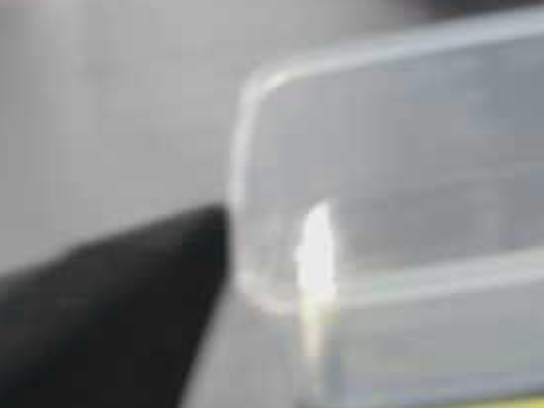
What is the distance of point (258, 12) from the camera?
675 millimetres

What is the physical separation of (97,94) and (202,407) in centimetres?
21.0

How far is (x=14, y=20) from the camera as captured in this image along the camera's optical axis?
0.715 metres

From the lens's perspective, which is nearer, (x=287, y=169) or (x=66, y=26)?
(x=287, y=169)

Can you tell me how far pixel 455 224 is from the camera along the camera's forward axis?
0.531 meters

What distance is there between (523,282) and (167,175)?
23.1 centimetres

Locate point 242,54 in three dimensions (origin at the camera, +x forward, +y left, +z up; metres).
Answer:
(0.654, 0.015, 0.076)

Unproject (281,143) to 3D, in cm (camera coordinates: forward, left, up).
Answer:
(53.0, -0.4, 2.5)

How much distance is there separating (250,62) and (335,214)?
12.8 cm

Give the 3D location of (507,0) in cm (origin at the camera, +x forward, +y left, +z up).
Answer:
(63.8, -11.8, 10.2)

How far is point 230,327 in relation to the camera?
529 millimetres

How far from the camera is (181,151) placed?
2.005 feet

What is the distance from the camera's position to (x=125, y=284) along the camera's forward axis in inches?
4.67

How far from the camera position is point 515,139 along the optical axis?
533 millimetres

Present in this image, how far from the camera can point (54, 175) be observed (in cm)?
61.9

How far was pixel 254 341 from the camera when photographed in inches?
20.51

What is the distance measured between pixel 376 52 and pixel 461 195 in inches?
2.86

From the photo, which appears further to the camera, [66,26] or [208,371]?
[66,26]

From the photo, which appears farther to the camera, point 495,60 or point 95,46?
point 95,46

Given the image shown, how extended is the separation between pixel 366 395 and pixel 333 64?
0.138 metres
